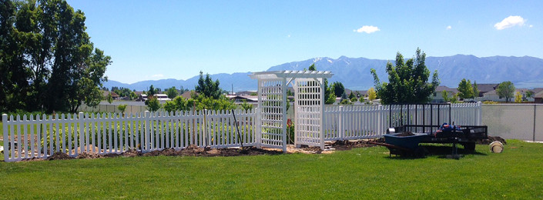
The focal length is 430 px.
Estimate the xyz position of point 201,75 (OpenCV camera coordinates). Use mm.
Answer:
(-8004, -2859, 49375)

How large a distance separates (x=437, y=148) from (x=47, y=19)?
32400 mm

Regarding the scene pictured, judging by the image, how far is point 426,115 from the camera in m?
16.1

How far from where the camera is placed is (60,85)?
34625 millimetres

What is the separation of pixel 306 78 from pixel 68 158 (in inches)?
269

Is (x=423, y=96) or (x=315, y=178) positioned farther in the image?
(x=423, y=96)

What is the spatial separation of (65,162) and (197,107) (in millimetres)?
10198

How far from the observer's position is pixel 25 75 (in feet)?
109

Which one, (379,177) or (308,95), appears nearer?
(379,177)

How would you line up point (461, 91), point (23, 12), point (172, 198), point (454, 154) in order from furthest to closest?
1. point (461, 91)
2. point (23, 12)
3. point (454, 154)
4. point (172, 198)

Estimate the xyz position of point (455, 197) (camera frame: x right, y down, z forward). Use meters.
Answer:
(2.48, 1.31, 5.83)

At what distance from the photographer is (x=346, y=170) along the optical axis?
806 centimetres

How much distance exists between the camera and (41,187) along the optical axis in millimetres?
6469

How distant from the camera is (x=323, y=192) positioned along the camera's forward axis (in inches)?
242

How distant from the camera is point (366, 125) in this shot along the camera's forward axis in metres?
14.3

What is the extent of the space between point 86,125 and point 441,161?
25.8 feet

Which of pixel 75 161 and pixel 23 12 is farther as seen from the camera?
pixel 23 12

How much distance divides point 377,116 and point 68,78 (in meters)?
29.0

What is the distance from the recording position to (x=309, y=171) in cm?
795

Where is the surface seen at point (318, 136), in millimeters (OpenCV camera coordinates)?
(1369, 1066, 12594)

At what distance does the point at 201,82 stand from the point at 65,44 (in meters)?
15.8

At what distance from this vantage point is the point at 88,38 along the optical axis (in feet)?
120

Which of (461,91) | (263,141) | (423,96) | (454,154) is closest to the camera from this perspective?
(454,154)
